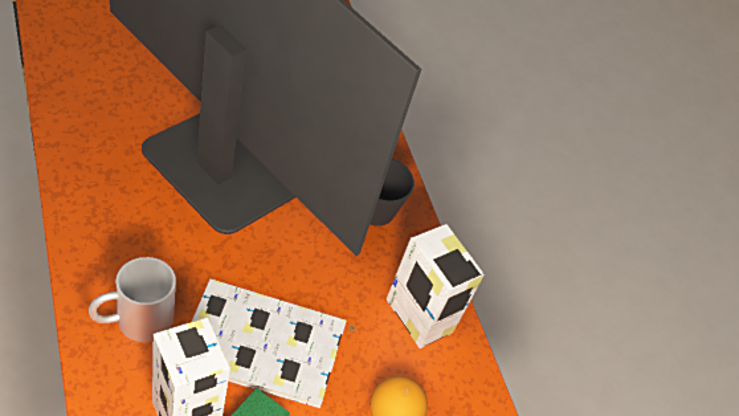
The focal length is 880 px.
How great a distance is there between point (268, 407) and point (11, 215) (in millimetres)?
1374

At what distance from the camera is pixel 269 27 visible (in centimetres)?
113.6

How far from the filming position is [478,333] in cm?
132.7

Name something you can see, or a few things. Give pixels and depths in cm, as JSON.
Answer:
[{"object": "mug", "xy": [143, 288], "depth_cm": 123.5}, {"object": "monitor", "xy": [257, 69], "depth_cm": 120.3}, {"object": "book", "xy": [272, 342], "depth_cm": 123.6}, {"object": "box", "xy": [188, 382], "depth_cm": 99.9}]

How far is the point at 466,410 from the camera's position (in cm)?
124.3

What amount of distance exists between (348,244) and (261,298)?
0.500 feet

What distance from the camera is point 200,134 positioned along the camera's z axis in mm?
1354

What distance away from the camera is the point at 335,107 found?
3.648 feet

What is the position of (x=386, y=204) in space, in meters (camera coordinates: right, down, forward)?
(0.026, -0.005, 1.352)

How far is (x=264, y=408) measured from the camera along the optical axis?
3.786ft

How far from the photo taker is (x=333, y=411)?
1.203 meters

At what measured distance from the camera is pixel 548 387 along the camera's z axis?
7.445ft

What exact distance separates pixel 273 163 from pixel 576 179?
1669 mm

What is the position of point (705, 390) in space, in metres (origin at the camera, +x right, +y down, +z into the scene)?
(0.922, 0.501, 2.361)
